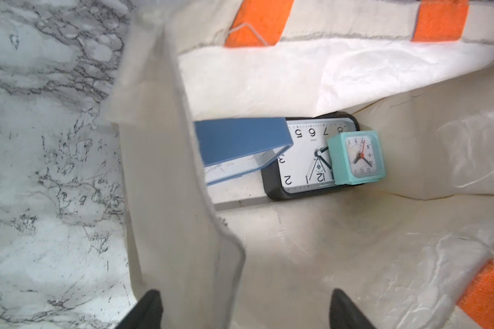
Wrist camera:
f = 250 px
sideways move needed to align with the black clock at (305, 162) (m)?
right by 0.085 m

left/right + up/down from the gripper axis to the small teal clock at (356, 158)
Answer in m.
right by 0.144 m and down by 0.056 m

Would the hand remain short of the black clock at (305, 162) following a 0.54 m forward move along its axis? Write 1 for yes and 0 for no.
0

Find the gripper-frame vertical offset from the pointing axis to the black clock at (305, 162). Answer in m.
down by 0.067 m

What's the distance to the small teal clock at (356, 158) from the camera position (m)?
approximately 0.318 m

